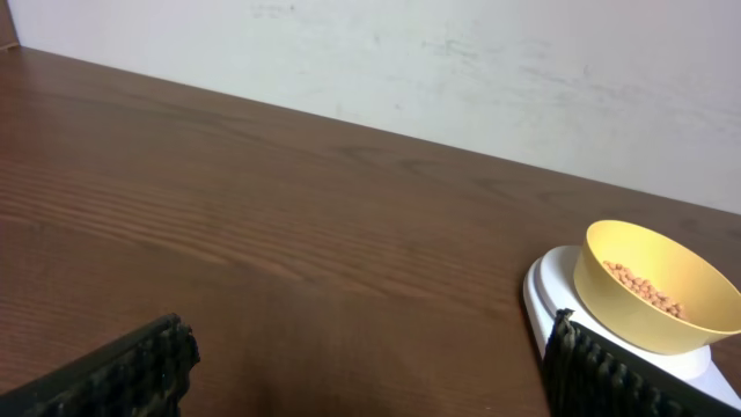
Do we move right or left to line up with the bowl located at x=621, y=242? Right.
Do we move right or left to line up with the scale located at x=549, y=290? Right.
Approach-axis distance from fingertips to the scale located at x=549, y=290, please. ~7.3 in.
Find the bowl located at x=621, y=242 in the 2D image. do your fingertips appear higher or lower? Lower.
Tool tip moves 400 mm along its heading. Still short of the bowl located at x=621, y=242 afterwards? No.
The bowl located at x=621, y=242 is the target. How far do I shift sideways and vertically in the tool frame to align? 8.9 in to the right, then 4.1 in down.
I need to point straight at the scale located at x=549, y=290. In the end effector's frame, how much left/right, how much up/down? 5.9 in to the right, then 5.1 in down.
